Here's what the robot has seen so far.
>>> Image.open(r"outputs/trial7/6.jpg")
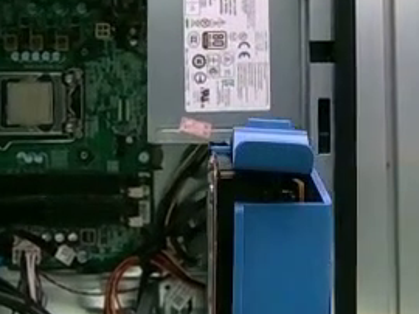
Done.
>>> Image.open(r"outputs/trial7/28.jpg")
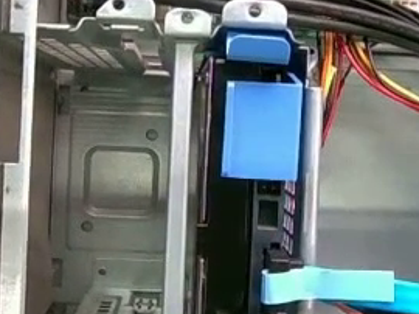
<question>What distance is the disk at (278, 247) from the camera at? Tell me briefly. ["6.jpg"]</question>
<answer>Maybe 4.9 in.</answer>
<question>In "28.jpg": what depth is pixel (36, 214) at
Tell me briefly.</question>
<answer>Depth: 10.7 in.</answer>
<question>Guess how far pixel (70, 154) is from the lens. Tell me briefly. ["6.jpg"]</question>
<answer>17.5 in or so.</answer>
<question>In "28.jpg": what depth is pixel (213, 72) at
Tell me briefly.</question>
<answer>Its depth is about 6.6 in.</answer>
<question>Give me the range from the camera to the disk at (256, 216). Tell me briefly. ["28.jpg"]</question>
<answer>6.7 in, roughly.</answer>
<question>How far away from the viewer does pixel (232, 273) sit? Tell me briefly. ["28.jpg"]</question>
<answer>Maybe 6.7 in.</answer>
